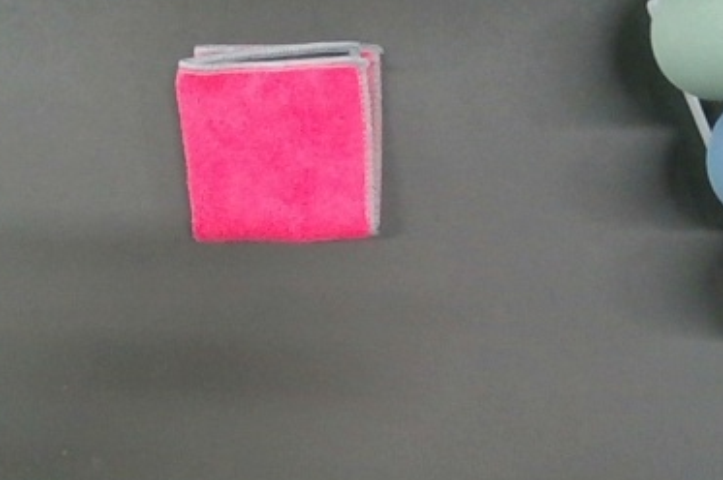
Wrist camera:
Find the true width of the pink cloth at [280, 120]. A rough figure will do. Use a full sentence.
The pink cloth at [280, 120] is approximately 12 cm in width.

